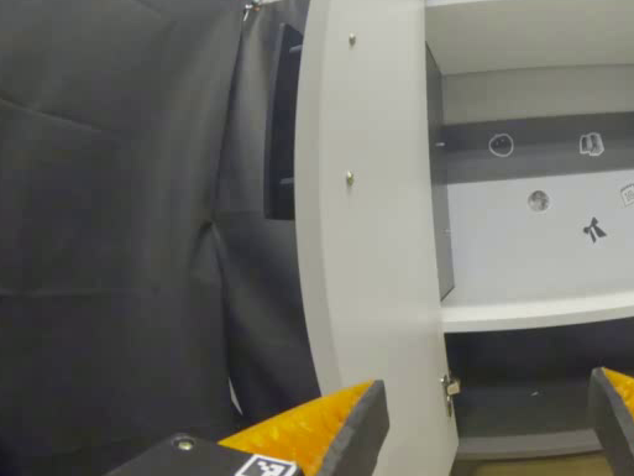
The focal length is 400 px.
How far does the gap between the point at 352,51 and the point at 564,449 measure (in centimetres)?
55.7

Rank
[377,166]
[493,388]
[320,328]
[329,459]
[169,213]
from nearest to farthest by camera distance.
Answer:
[329,459] < [320,328] < [377,166] < [493,388] < [169,213]

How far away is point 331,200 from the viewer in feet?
0.767

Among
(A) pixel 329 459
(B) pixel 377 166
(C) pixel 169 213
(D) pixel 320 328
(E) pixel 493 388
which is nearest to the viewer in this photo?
(A) pixel 329 459

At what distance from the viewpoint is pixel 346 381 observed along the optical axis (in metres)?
0.225

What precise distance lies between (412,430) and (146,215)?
3.080 feet

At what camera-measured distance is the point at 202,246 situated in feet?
3.897

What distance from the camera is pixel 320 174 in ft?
0.725

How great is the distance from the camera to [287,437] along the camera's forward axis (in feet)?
0.397

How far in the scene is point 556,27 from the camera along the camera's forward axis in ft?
1.637

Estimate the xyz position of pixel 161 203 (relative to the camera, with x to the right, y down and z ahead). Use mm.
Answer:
(-464, -90, 1087)

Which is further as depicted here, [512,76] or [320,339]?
[512,76]

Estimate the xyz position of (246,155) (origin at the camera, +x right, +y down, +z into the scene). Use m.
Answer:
(-0.235, -0.279, 1.225)

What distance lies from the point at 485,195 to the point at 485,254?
0.131 metres

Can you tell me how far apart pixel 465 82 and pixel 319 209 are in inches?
26.12

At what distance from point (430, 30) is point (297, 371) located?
1085 mm

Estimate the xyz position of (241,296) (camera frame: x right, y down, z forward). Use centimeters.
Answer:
(-24.9, 20.6, 123.4)

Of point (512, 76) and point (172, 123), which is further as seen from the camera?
point (172, 123)

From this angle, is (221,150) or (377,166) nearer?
(377,166)

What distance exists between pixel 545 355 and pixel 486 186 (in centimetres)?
40.5

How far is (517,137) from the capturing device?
0.668m

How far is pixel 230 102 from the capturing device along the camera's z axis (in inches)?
50.04

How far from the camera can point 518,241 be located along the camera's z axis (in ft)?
2.238
